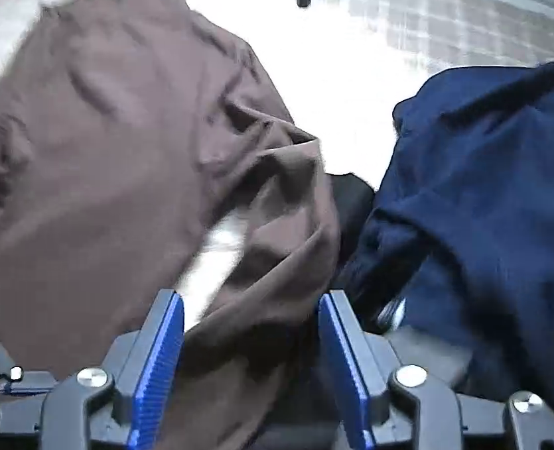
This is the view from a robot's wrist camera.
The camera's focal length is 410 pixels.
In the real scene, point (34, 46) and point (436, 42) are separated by 53.3 centimetres, point to point.
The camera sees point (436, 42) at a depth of 43.0 centimetres.
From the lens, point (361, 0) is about 44.1 centimetres away.
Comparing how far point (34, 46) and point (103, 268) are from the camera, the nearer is point (103, 268).
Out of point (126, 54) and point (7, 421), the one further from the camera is point (126, 54).
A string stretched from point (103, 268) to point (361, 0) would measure 42.1 centimetres.
